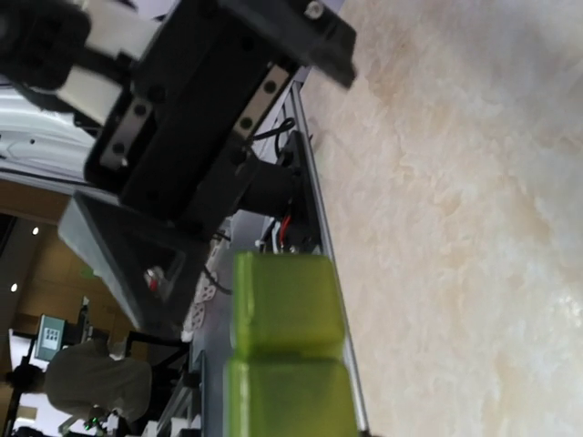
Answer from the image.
Input: Need depth of point (219,76) from the camera. Answer in mm.
Output: 188
Input: Find how much deeper point (56,262) is than point (571,234) in this image. Answer in mm.
Output: 4277
Input: depth from camera for point (22,411)
Answer in mm.
Output: 3046
Input: Kindly provide the distance between point (359,360) and point (571,234). Answer in mm.
Output: 197
Input: Which one is closer up, point (144,412) or point (190,152)?
Output: point (190,152)
Input: how far point (144,412) from point (219,76)
Answer in mm.
Output: 2792
